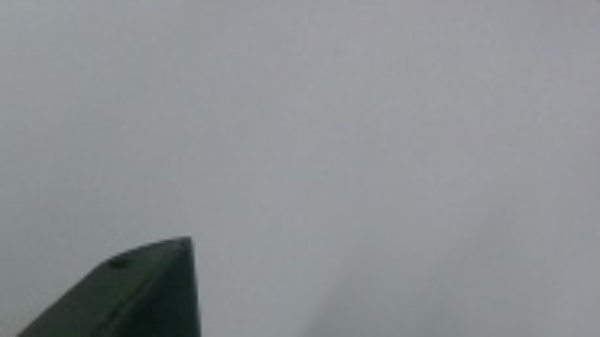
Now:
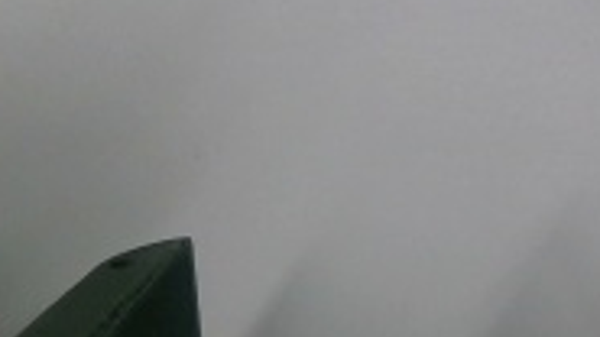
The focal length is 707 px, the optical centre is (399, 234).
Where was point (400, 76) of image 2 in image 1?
[360, 328]
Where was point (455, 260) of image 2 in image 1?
out of view
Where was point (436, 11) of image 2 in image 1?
[395, 253]
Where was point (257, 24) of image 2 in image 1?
[216, 277]
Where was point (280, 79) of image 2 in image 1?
out of view
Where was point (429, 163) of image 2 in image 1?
out of view
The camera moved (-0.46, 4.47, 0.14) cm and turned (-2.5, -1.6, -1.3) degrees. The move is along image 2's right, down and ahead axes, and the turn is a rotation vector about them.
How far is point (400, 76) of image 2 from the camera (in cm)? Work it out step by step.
In image 1: (360, 328)
Lens distortion: small
Without the rotation = (360, 328) rotated by (2.5, 1.6, 1.3) degrees = (378, 296)
Disparity in y = 296 - 76 = 220 px
Pixels from centre = 296 - 234 = 62 px
Depth = (focal length * move down - pixels from centre * move ahead) / disparity = (707 * 4.47 - 62 * 0.14) / 220 = (3160.29 - 8.68) / 220 = 3151.61 / 220 = 14.3 cm
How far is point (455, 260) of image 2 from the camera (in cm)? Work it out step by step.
In image 1: out of view, so can't triangulate
Estimated depth: about 13.1 cm
